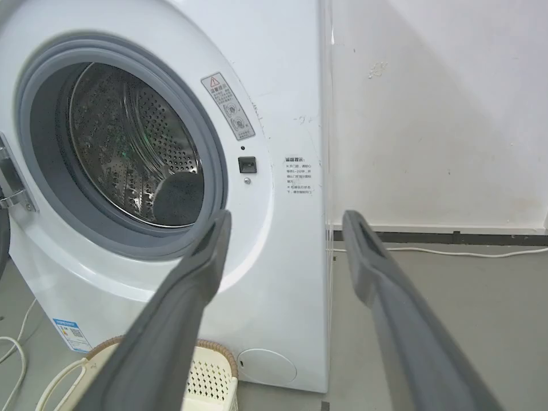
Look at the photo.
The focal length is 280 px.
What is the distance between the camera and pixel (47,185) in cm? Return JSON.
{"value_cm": 45.4}
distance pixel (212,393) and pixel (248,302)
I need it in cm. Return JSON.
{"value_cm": 25.3}
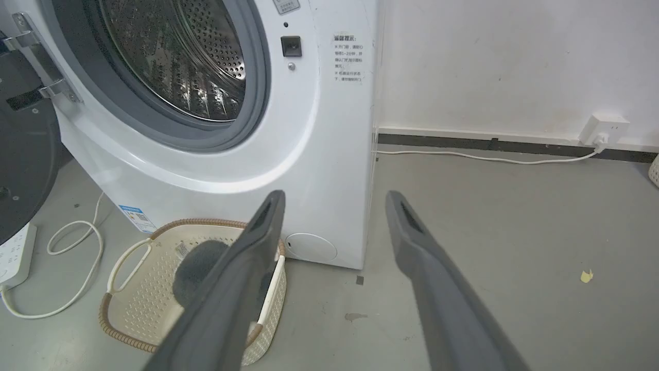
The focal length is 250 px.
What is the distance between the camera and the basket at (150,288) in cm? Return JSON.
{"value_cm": 50.5}
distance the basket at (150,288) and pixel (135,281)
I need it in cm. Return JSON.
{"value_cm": 4.1}
